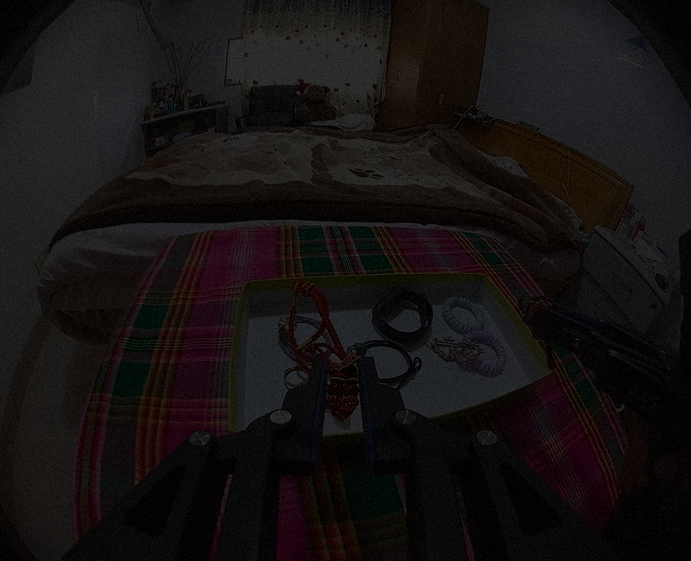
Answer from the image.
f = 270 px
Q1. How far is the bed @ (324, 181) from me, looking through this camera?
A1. It's roughly 69.0cm from the lens.

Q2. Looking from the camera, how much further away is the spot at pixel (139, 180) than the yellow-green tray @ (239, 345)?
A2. That's about 34.6cm.

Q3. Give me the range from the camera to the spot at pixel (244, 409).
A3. Looks like 18.0cm.

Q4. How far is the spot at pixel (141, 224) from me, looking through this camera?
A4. Looks like 42.7cm.

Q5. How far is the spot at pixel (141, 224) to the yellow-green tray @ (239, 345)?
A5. Approximately 44.7cm.

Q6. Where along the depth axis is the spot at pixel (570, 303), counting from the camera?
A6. The depth is 73.3cm.

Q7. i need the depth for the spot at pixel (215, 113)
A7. 168.3cm or so.

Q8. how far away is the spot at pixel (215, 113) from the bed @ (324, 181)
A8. It comes to 190.0cm.

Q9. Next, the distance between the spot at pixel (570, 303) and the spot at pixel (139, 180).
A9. Close to 151.5cm.

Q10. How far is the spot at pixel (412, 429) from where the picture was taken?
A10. About 7.2cm from the camera.

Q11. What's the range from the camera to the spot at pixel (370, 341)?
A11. The camera is 23.9cm from the spot at pixel (370, 341).

